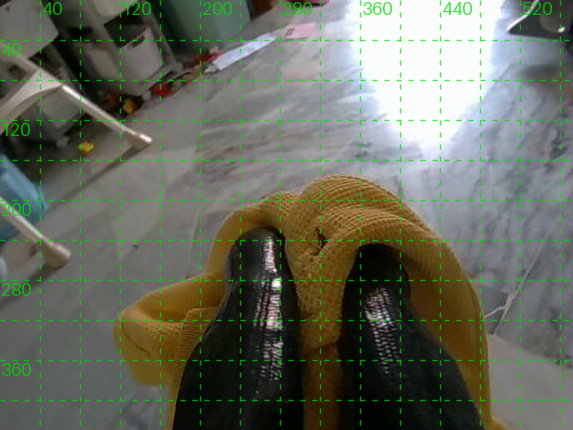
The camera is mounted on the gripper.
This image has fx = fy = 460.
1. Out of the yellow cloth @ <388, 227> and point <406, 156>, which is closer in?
the yellow cloth @ <388, 227>
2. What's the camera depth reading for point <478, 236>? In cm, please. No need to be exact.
98 cm
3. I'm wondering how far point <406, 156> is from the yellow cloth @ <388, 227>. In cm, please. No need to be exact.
118 cm
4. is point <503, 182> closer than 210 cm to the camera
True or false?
true
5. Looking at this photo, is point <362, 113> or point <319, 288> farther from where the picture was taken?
point <362, 113>
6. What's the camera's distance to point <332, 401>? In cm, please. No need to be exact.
6 cm
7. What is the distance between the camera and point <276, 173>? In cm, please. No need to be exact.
128 cm
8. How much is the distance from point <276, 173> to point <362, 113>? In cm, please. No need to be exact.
33 cm
